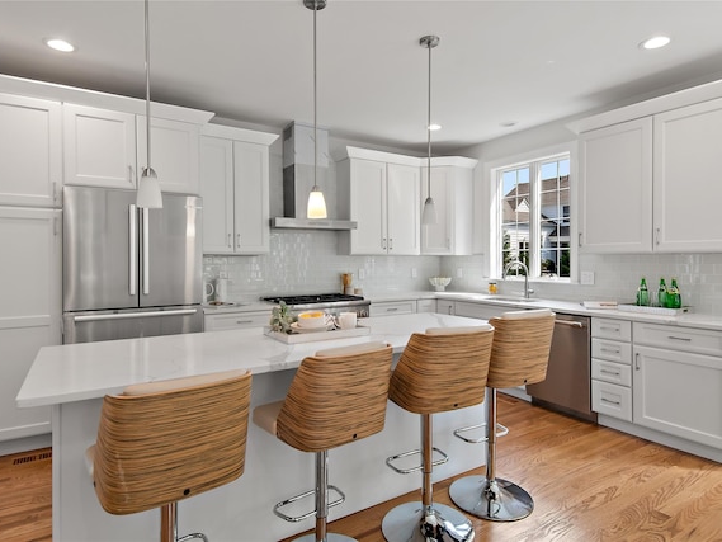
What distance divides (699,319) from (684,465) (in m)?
0.96

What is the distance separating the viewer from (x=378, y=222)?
510cm

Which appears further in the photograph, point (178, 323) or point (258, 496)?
point (178, 323)

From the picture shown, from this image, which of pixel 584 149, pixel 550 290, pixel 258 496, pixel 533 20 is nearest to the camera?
pixel 258 496

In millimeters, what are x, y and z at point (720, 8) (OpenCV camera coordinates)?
(1959, -1432, 2471)

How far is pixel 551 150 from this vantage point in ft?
15.0

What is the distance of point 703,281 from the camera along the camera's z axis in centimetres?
344

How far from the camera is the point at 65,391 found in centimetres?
146

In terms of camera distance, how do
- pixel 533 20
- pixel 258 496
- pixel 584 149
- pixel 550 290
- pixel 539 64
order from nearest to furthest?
1. pixel 258 496
2. pixel 533 20
3. pixel 539 64
4. pixel 584 149
5. pixel 550 290

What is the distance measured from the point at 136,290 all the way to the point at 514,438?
2982 millimetres

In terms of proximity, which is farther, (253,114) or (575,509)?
(253,114)

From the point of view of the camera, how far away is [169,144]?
3.63 metres

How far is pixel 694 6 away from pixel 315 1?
205 cm

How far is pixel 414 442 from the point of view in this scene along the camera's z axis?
2.58m

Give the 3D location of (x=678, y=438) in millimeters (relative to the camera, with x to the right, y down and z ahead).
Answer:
(2195, 1159, 3138)

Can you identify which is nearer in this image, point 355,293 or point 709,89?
point 709,89

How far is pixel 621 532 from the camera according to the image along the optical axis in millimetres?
2185

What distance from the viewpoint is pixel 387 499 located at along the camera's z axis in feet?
8.18

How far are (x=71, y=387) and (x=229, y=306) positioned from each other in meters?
2.46

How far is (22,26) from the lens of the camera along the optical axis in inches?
107

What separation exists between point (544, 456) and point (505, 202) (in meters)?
3.02

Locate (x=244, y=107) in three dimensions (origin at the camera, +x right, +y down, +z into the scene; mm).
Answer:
(-1046, -1469, 4123)

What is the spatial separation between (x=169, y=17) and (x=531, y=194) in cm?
376
